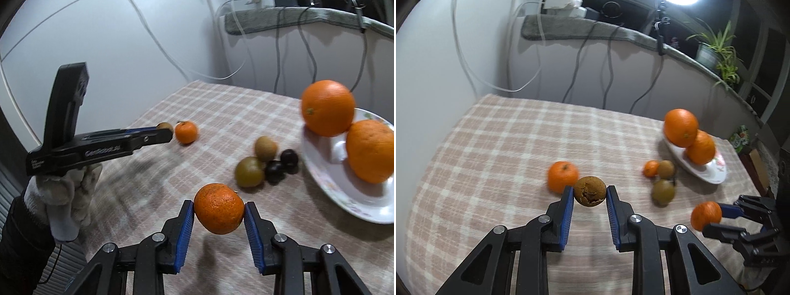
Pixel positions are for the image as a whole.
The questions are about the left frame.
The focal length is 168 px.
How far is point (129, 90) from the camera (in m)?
0.355
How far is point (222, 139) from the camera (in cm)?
24.9
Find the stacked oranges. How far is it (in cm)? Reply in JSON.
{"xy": [328, 107], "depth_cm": 13.0}
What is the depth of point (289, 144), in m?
0.211
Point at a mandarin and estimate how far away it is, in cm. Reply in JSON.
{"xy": [219, 208], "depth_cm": 10.5}
